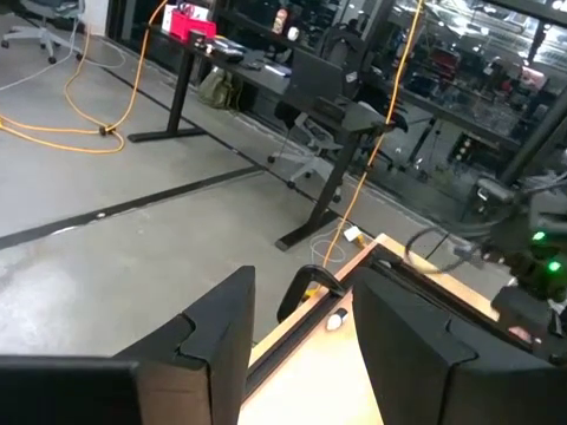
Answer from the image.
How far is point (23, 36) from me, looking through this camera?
About 3341 millimetres
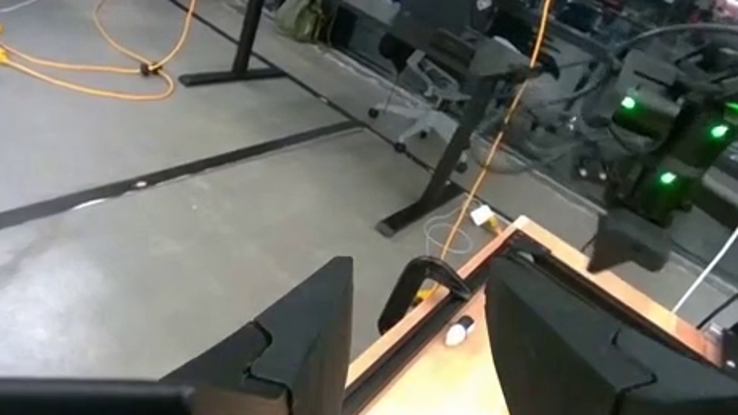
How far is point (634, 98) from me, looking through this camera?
About 452 millimetres
